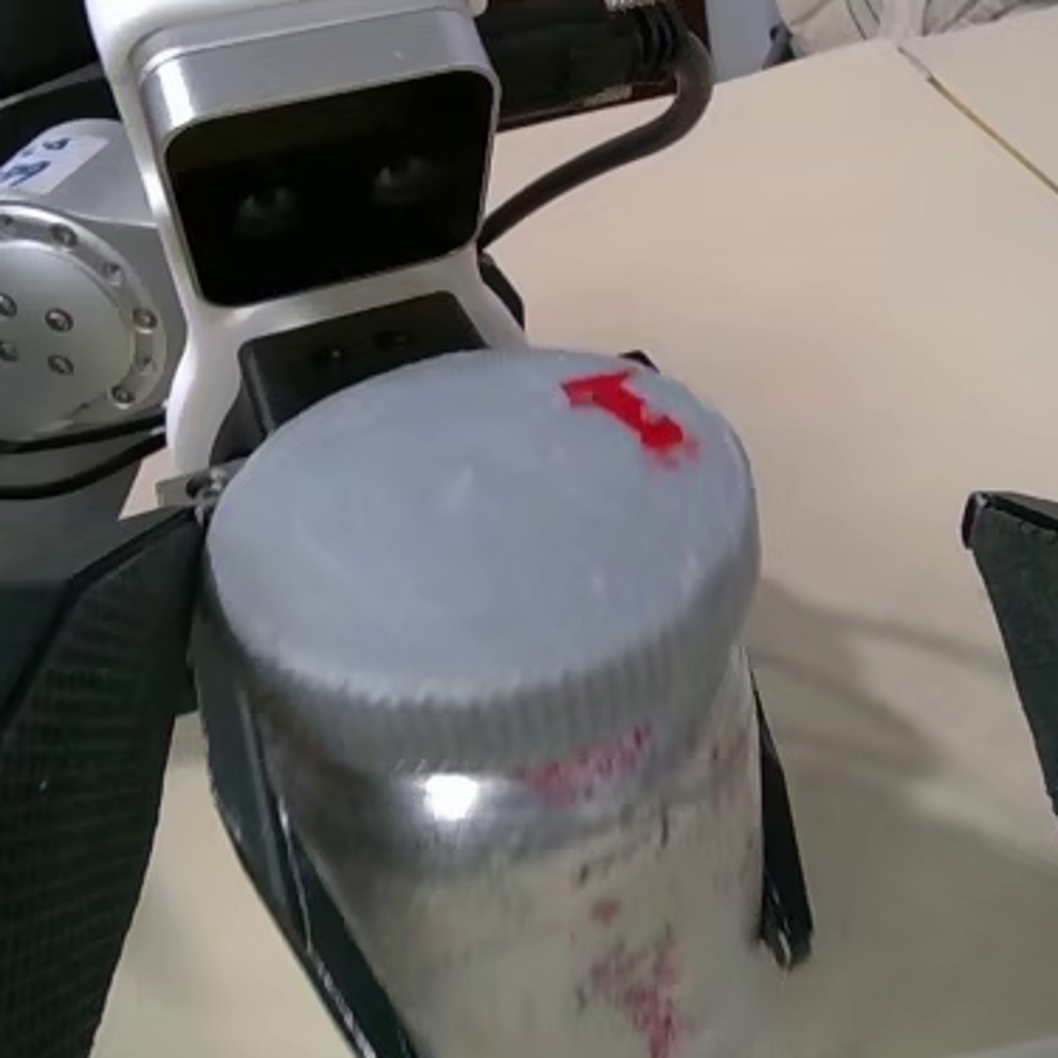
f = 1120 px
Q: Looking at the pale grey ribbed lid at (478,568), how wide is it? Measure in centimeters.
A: 4.4cm, roughly.
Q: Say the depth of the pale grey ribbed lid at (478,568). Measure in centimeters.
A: Depth: 8.7cm.
